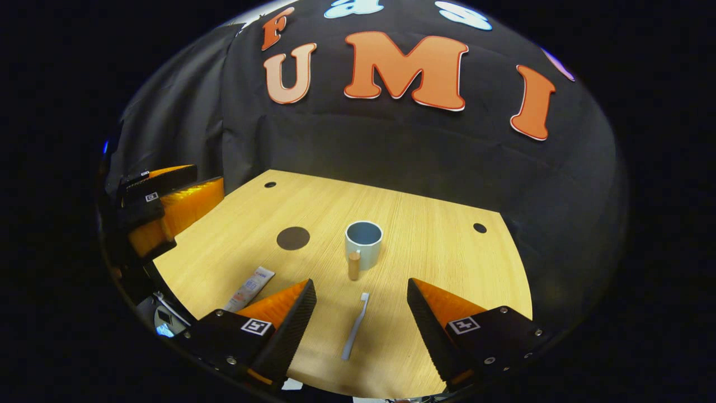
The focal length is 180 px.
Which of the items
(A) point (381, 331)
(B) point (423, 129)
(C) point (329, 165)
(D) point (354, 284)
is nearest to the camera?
(A) point (381, 331)

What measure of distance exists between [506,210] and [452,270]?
1.593ft

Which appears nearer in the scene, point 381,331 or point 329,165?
point 381,331

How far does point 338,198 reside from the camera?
2.301 feet

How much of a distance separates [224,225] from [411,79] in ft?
2.861

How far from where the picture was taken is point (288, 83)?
0.535 meters

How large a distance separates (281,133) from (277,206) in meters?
0.392

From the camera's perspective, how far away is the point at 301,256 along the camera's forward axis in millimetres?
467

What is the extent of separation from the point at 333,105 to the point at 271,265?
0.648 m

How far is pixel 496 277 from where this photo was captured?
15.68 inches

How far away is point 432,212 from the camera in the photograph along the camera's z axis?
0.658m

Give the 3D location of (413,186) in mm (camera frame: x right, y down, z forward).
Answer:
(228, -92, 722)

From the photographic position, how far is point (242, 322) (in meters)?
0.067

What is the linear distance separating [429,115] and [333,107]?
0.352 meters

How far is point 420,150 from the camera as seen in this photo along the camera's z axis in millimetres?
608

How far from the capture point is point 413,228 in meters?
0.586

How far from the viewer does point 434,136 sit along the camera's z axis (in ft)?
1.815

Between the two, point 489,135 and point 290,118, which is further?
point 290,118

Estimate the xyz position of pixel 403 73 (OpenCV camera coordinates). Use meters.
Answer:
(0.144, -0.495, 0.419)

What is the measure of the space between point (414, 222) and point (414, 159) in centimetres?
26.8

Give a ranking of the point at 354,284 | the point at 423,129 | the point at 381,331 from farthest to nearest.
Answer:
the point at 423,129, the point at 354,284, the point at 381,331

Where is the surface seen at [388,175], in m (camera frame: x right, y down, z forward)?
(0.121, -0.142, 0.721)

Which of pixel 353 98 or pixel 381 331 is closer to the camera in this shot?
pixel 381 331
